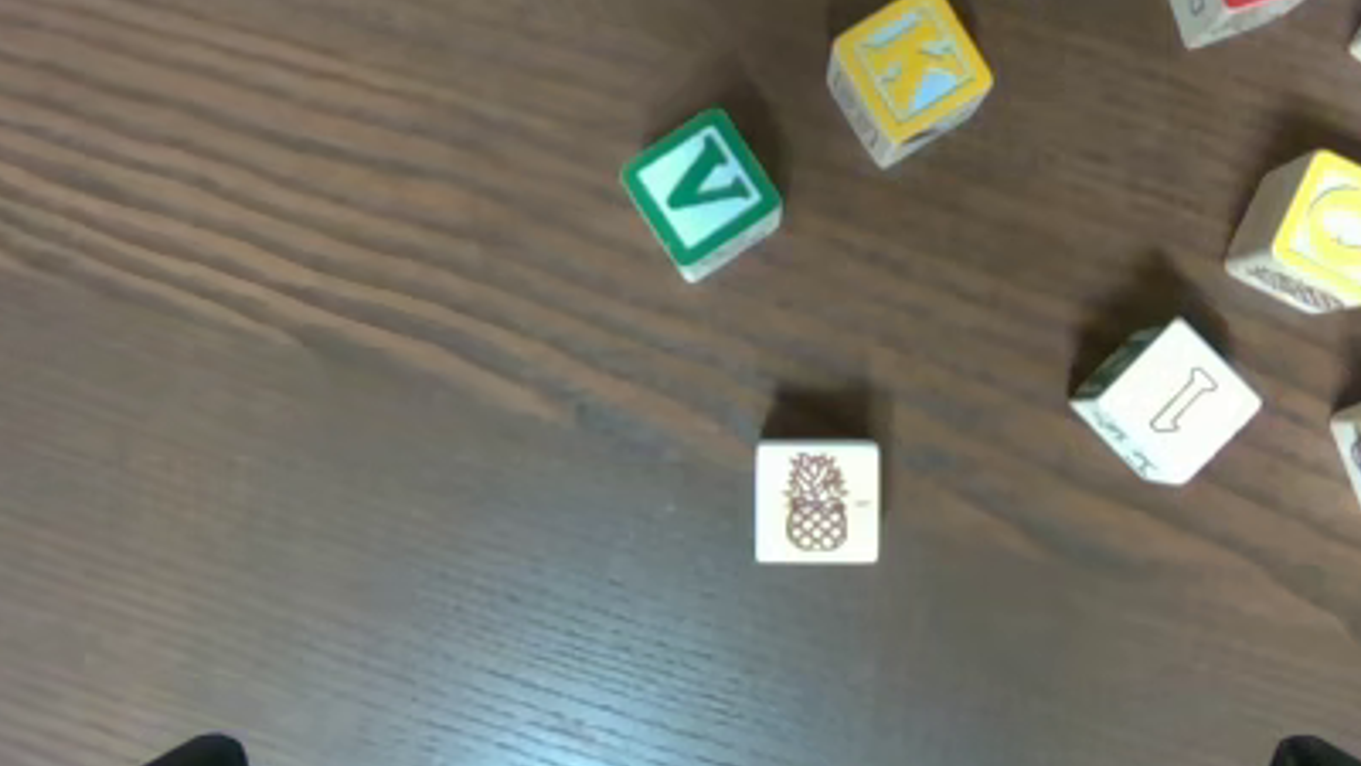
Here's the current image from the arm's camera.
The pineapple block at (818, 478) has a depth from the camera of 27.2 cm.
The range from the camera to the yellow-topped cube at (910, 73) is 27.2 cm.
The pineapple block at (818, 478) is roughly 3.0 cm across.
